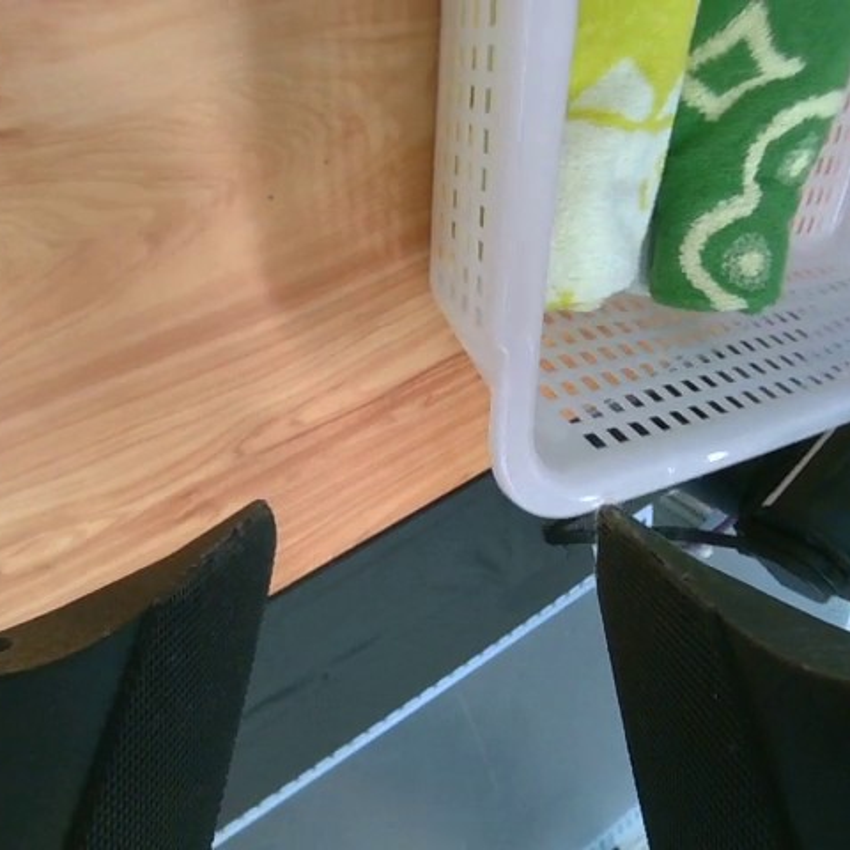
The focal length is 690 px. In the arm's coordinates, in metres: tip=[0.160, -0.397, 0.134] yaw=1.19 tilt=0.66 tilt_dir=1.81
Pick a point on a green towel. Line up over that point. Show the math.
Green towel: at (771, 61)
Going straight down, the gripper lands at: (241, 339)
Error right in the image ≈ 0.172 m
Error up in the image ≈ 0.088 m
Image right, in the arm's axes = (cos(yaw), sin(yaw)) = (cos(1.19), sin(1.19)) = (0.372, 0.928)
Image up, in the arm's axes = (-sin(yaw), cos(yaw)) = (-0.928, 0.372)
Move = error right × image right + error up × image up = 0.172 × (0.372, 0.928) + 0.088 × (-0.928, 0.372) = (-0.018, 0.192) m
Target = tip + move = (0.160, -0.397) + (-0.018, 0.192) = (0.142, -0.205) m
Length of the move = √((-0.018)² + 0.192²) = 0.193 m
Lined up before the move (within 0.02 m)? 0.193 ≥ 0.02, so no
